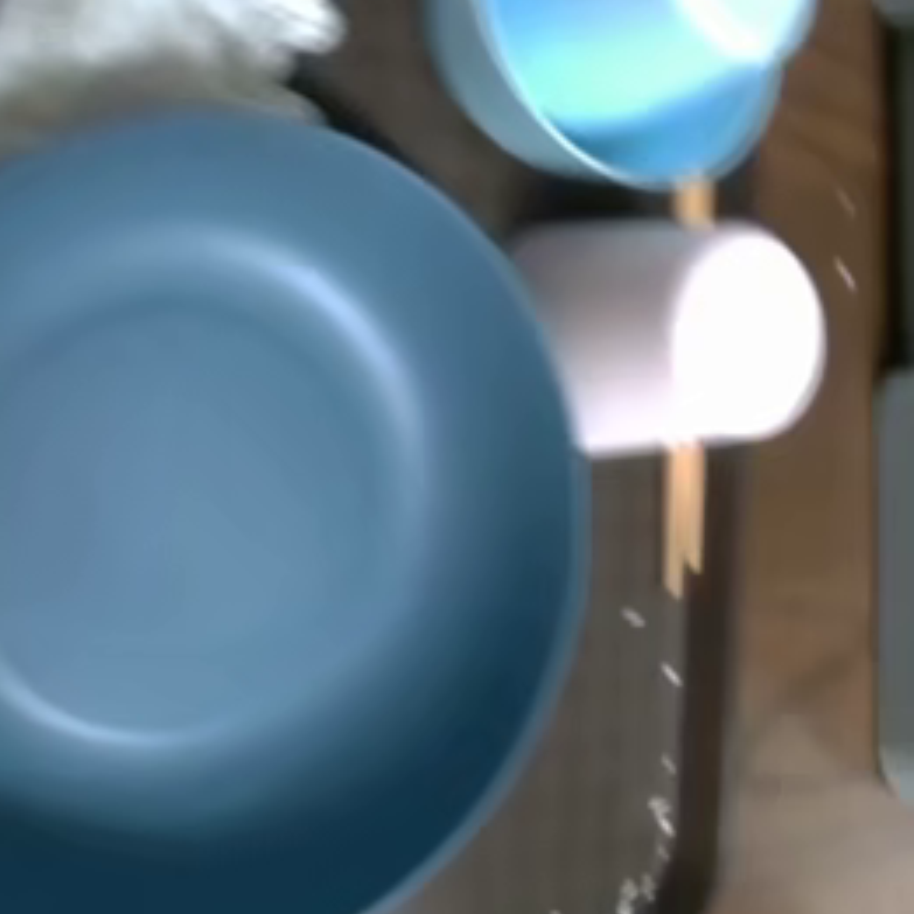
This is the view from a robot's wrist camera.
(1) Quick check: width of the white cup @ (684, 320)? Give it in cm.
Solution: 7.6
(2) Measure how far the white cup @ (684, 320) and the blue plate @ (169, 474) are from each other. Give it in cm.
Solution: 14.2
